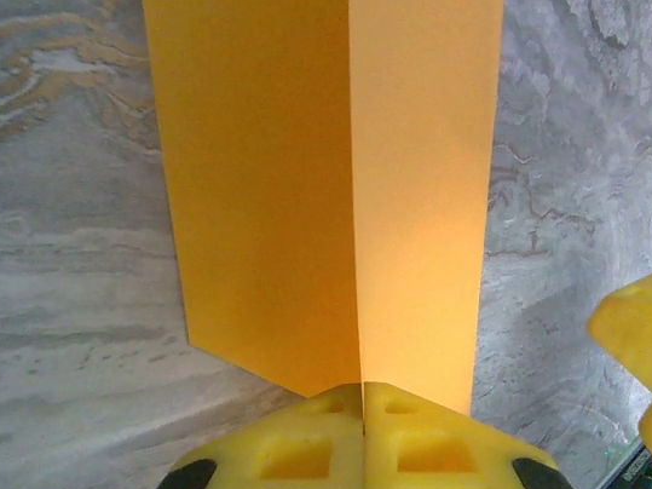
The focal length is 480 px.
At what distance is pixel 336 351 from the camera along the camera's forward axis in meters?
0.083

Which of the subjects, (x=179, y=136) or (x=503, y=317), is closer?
(x=179, y=136)

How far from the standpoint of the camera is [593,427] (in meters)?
0.278

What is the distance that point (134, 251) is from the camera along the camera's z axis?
0.091 m

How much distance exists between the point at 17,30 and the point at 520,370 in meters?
0.202

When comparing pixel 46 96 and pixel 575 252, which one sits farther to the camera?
pixel 575 252

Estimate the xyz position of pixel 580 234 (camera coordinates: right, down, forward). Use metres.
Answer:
(0.113, -0.005, 0.203)

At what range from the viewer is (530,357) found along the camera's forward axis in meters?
0.203

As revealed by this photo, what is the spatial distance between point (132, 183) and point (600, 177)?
0.196 meters

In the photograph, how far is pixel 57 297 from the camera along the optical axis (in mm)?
85

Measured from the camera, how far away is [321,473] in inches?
2.79

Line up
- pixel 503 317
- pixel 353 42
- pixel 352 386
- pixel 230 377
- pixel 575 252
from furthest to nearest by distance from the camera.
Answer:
pixel 575 252
pixel 503 317
pixel 230 377
pixel 352 386
pixel 353 42

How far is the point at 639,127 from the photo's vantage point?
0.706ft

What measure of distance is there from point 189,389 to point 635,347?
5.75 inches

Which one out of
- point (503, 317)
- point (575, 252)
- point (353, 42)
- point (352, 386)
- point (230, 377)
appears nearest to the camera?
point (353, 42)

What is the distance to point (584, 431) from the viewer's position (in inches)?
10.64

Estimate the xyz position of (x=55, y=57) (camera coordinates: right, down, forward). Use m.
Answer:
(-0.043, -0.030, 0.076)

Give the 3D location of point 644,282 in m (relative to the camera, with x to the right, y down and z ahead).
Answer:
(0.113, 0.014, 0.161)

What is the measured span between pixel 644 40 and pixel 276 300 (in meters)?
0.212

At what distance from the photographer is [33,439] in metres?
0.089

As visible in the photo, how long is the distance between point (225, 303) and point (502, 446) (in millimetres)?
54

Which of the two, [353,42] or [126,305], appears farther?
[126,305]

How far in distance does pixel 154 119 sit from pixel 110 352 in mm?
45
